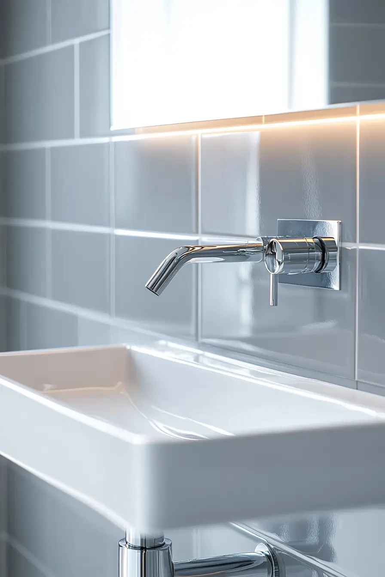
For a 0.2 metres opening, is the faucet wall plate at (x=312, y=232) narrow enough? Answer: yes
